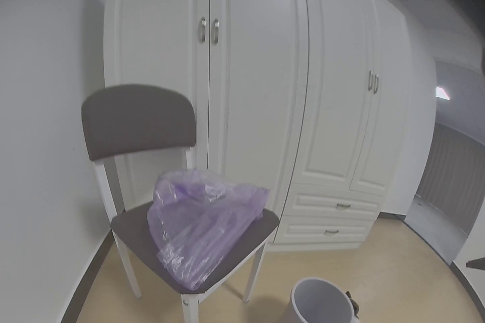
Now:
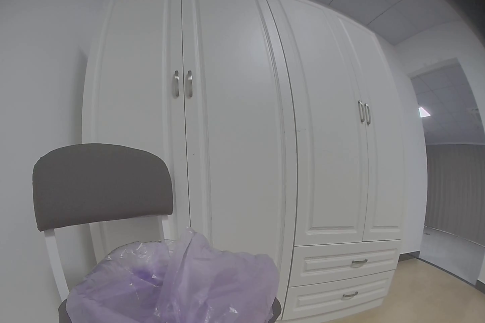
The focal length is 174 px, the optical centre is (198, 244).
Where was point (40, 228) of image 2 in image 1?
[91, 158]
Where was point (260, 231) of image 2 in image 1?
[264, 167]
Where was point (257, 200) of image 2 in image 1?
[265, 141]
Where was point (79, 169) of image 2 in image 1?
[124, 107]
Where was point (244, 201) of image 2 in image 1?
[254, 140]
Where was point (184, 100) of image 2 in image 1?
[210, 46]
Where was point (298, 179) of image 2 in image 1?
[302, 128]
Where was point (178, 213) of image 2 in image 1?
[198, 147]
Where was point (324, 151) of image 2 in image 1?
[328, 107]
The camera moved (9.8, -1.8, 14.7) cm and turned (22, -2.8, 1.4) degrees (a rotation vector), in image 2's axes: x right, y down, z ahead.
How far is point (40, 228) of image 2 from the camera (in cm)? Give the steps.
Same point in image 1: (91, 158)
Lens distortion: too large to triangulate
Estimated depth ≈ 31.0 cm
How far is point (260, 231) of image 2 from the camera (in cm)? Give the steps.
Same point in image 1: (264, 167)
Lens distortion: too large to triangulate
Estimated depth ≈ 61.7 cm
